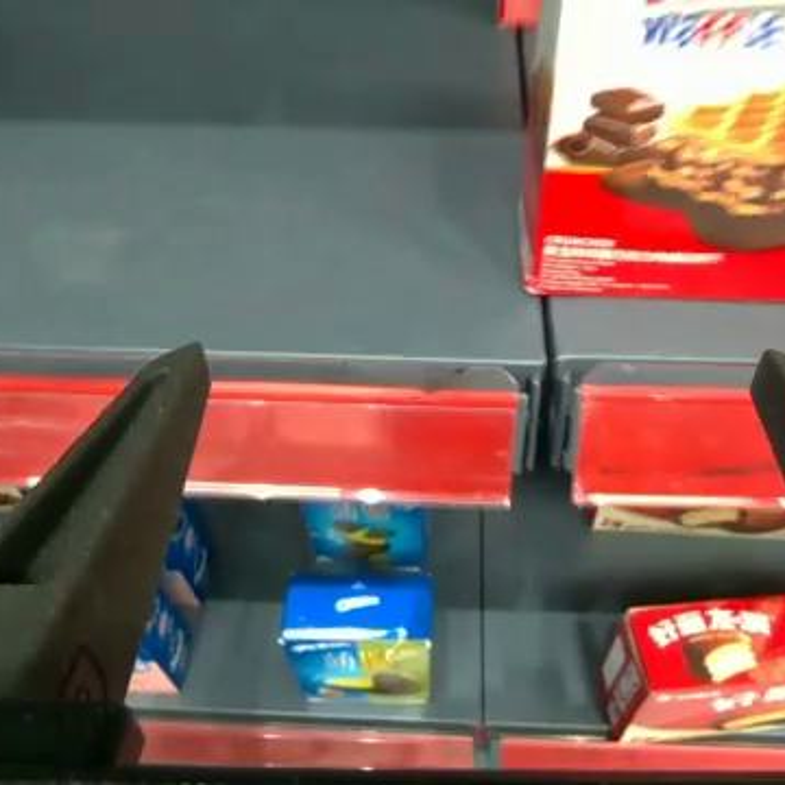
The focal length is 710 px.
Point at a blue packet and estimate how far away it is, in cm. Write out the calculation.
Pixel: (358, 620)
Opposite edges: (280, 638), (430, 638)
Span in pixels = 430 - 280 = 150 px
Actual span ≈ 10.0 cm
Distance = focal length × actual span / span in pixels = 710 × 10.0 / 150 = 47.3 cm
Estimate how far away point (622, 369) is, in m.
0.228
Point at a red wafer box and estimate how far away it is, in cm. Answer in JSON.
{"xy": [727, 666], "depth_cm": 47.2}
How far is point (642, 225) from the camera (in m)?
0.224
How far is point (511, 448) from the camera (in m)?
0.234
